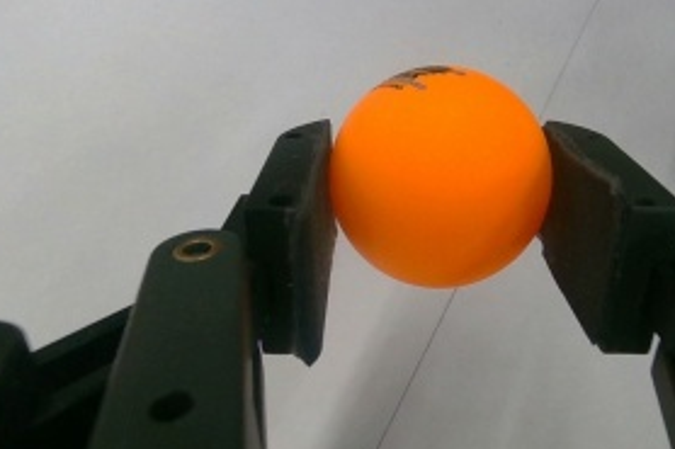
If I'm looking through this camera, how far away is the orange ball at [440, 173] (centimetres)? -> 7
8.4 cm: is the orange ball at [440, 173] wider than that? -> no
